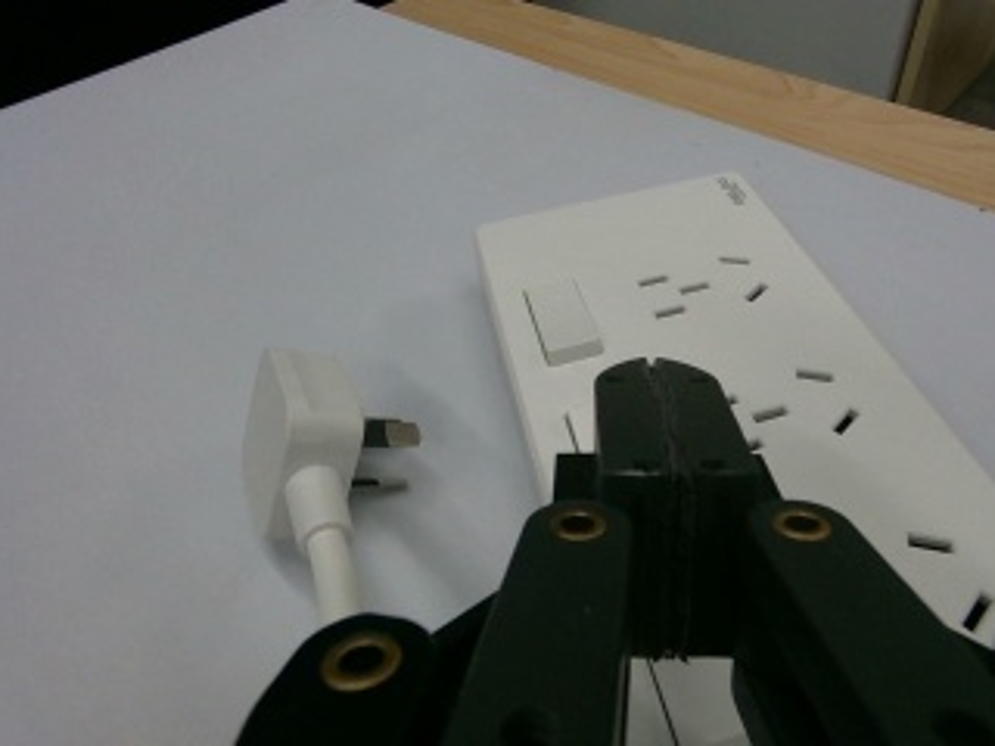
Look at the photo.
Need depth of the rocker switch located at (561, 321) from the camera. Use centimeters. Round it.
around 17 cm
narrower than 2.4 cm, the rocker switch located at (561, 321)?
yes
